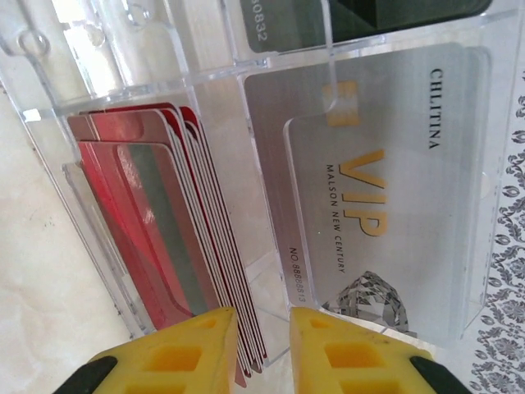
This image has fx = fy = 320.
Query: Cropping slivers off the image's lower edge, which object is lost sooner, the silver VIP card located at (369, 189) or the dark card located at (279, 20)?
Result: The silver VIP card.
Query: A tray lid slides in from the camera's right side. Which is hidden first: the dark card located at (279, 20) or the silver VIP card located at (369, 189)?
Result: The silver VIP card.
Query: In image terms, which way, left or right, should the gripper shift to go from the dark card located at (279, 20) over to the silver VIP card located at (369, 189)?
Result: Right.
